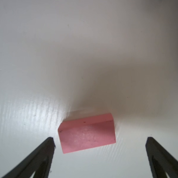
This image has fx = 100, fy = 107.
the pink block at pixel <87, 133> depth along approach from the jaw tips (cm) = 1.2
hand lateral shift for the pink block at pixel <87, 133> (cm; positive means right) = -1.2
